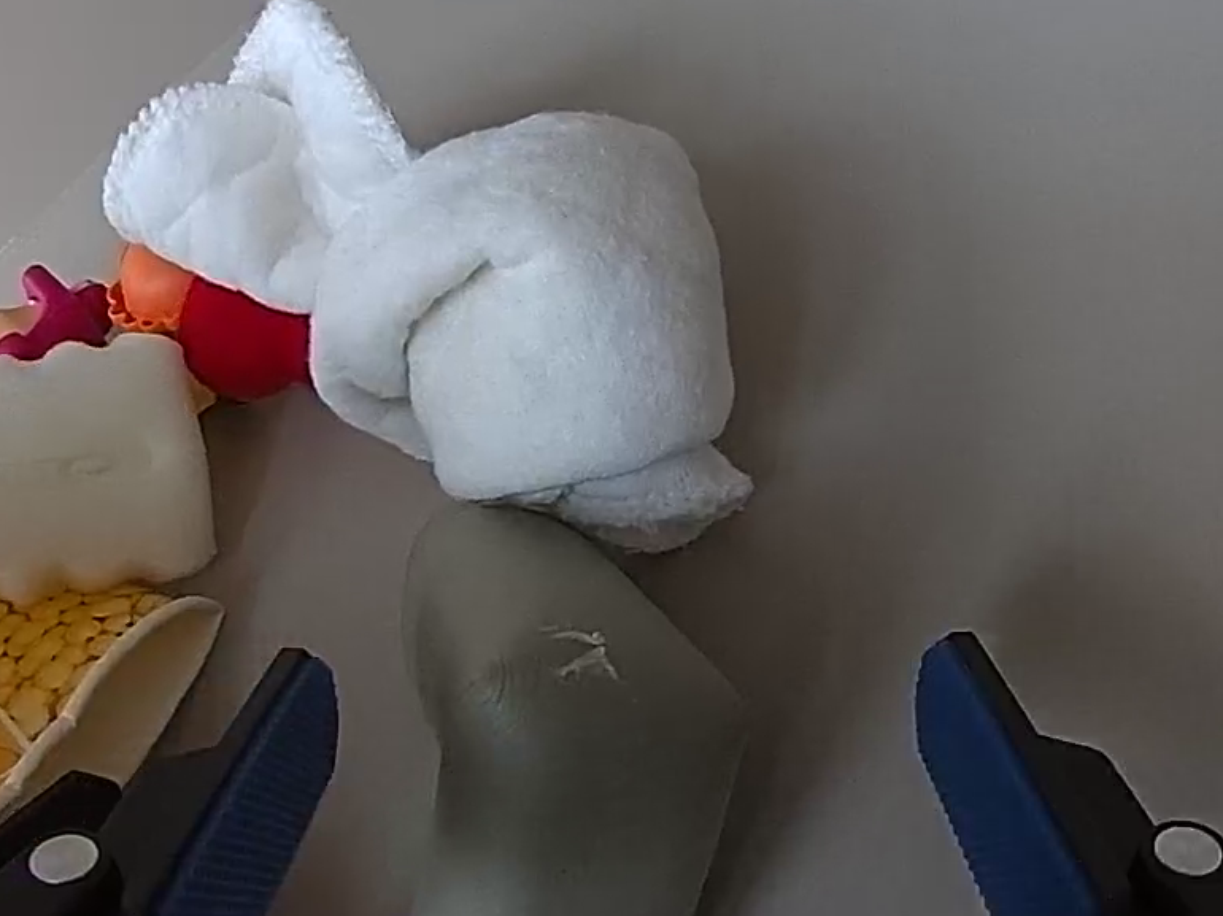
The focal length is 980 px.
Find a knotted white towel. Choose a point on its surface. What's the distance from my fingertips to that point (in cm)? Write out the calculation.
Where the fingertips would meet: pixel (631, 678), depth ≈ 12.9 cm
Knotted white towel: pixel (516, 316), depth ≈ 13.1 cm
Forward = object depth - fingertip depth = 13.1 - 12.9 = 0.2 cm
Right of the fingertips ≈ -1.5 cm
Down from the fingertips ≈ -4.9 cm
Straight-line distance = √(forward² + right² + down²) = √(0.2² + (-1.5)² + (-4.9)²) = 5.1 cm
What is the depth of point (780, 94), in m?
0.221
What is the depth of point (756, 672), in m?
0.140
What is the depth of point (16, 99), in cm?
32.0
